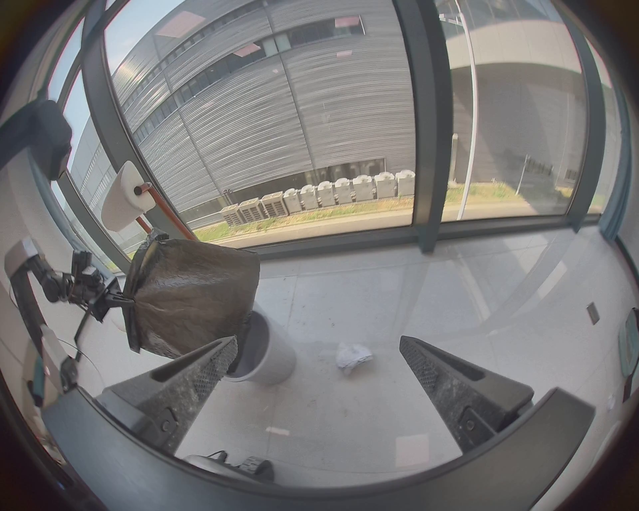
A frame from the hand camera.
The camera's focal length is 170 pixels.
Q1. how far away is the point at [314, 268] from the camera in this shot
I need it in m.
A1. 0.905 metres or so.

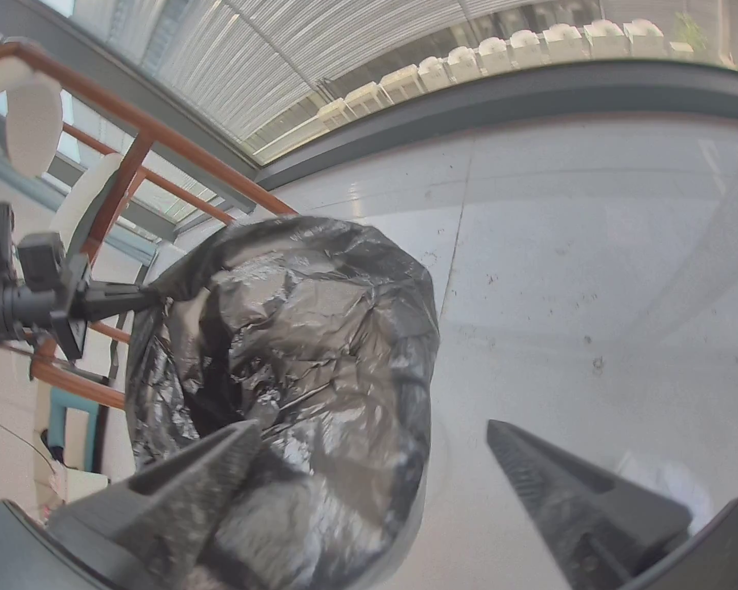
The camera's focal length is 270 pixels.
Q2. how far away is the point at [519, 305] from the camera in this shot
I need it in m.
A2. 0.295 metres or so.

